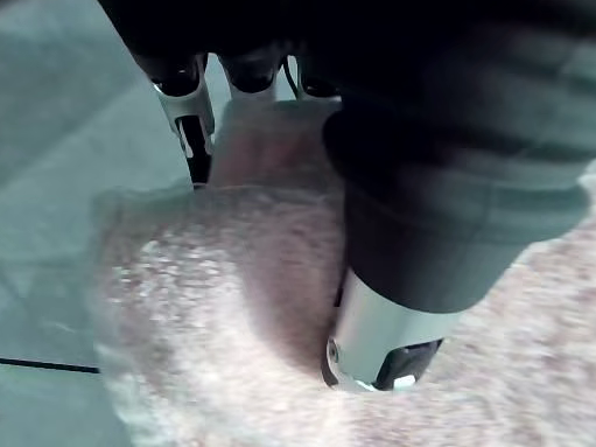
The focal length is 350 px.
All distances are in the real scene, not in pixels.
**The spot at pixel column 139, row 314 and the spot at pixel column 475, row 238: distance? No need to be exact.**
About 3 in apart.

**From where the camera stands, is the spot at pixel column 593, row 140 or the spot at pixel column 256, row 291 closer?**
The spot at pixel column 593, row 140 is closest.

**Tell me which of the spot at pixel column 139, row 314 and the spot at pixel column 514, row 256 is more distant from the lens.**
That would be the spot at pixel column 139, row 314.

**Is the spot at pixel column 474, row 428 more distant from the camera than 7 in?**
no

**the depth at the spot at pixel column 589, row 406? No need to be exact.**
The spot at pixel column 589, row 406 sits about 4 in away.

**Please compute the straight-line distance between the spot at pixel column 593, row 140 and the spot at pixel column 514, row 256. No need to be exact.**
Best guess: 1 in.

